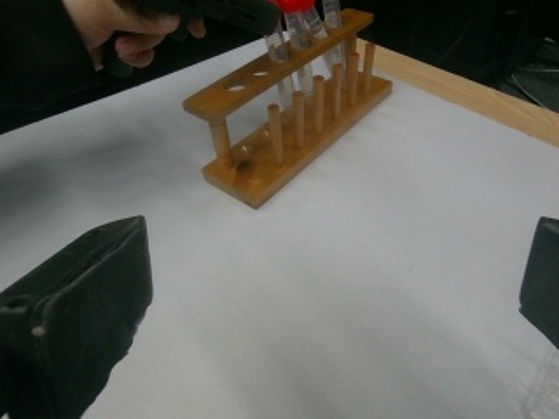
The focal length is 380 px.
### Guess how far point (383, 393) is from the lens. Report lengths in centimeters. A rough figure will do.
About 22 centimeters

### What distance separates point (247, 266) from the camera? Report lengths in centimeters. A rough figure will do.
About 29 centimeters

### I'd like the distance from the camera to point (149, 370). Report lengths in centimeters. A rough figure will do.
About 24 centimeters

